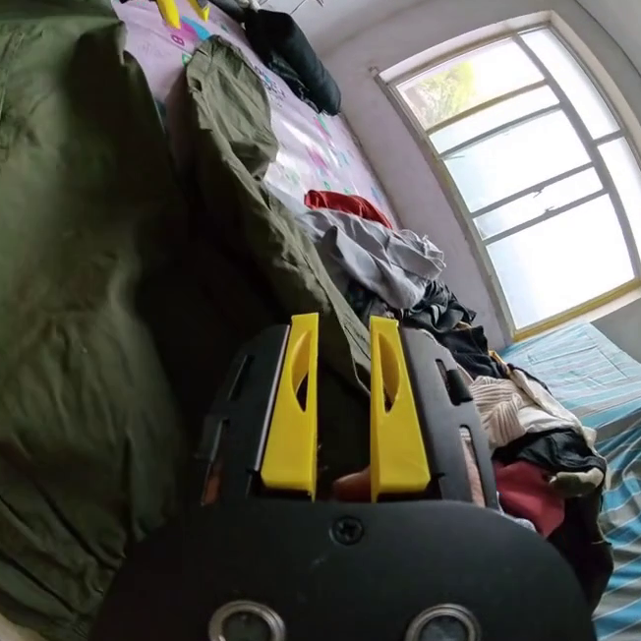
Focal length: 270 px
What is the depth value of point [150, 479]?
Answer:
0.12 m
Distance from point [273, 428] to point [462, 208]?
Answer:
2.26 m
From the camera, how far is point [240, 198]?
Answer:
0.22 m
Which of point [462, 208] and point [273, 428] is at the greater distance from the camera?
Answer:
Point [462, 208]
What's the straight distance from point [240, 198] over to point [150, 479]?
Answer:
0.21 m
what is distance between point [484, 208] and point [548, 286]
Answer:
0.84 m
